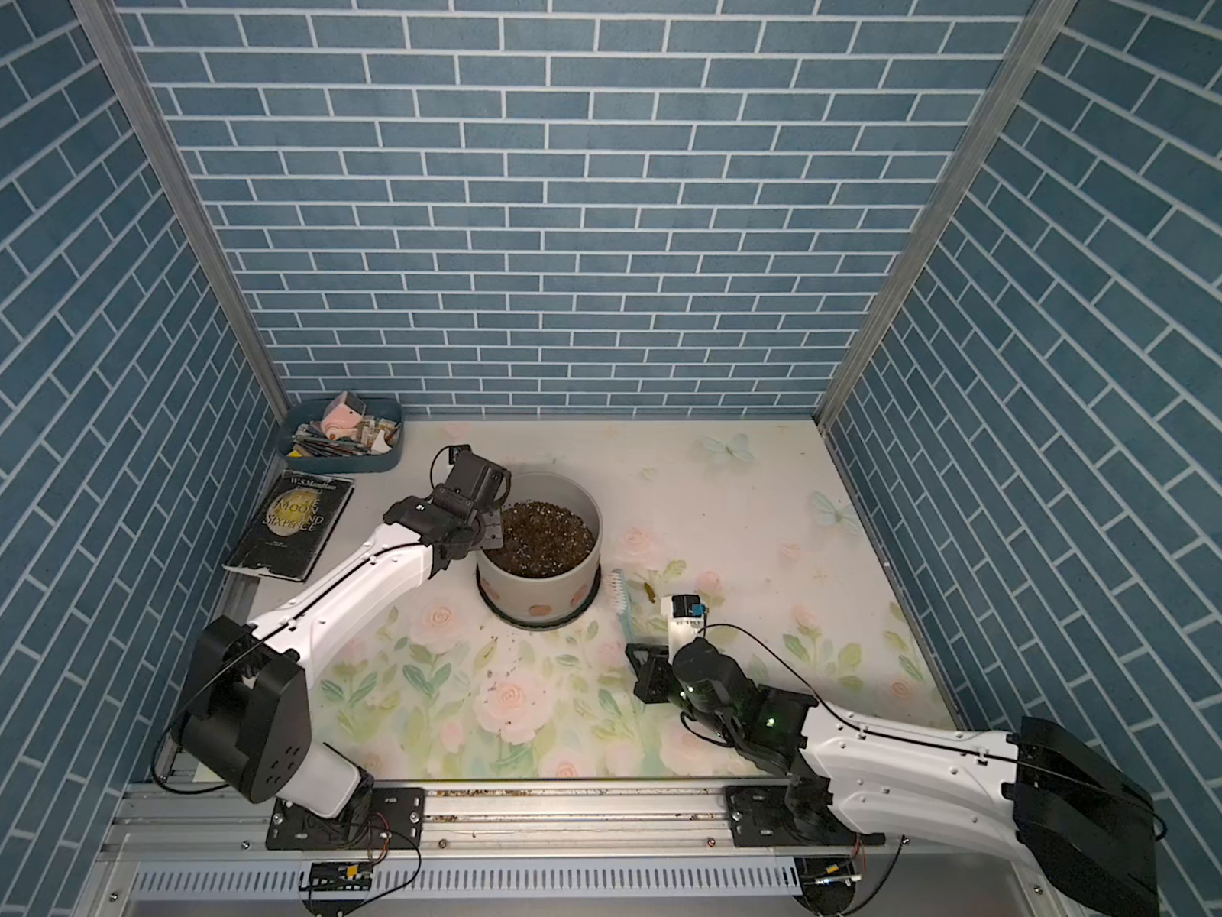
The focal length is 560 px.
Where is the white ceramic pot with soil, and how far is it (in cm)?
(549, 565), 88.5 cm
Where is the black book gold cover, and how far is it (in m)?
(288, 534), 1.019 m
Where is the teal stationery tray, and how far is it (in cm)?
(320, 437), 114.8 cm
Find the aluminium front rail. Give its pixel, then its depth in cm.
(590, 846), 74.1 cm
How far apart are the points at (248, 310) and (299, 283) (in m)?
0.123
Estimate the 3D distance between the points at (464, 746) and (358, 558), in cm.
42.6
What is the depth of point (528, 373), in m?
1.178
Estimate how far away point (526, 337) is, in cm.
110.4
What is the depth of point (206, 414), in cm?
96.6
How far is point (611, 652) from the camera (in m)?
0.906
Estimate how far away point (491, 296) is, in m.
1.035
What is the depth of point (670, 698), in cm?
73.1
